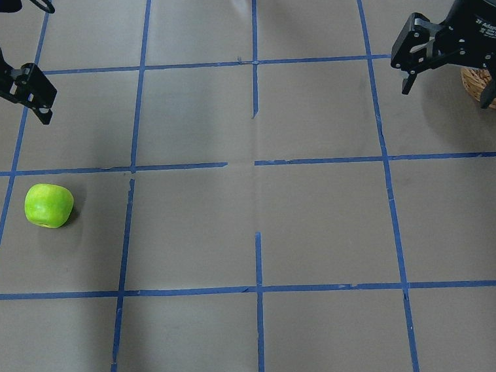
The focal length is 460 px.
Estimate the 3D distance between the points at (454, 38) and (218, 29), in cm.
65.9
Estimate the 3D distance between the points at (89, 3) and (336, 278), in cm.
84.1
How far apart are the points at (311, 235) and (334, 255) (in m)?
0.05
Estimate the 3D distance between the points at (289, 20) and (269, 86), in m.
0.19
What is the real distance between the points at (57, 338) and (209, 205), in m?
0.34
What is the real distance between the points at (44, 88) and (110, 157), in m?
0.32
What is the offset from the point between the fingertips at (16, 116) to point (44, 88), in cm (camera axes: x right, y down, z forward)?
6.4, -2.9, -5.4
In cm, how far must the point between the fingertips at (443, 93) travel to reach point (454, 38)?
10.4
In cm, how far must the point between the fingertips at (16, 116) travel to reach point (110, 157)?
26.9
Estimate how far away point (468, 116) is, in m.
0.90
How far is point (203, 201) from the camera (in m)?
0.86
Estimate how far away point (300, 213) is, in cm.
83.6
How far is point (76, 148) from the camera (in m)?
0.92
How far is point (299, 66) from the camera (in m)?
0.97
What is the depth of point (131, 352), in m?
0.75
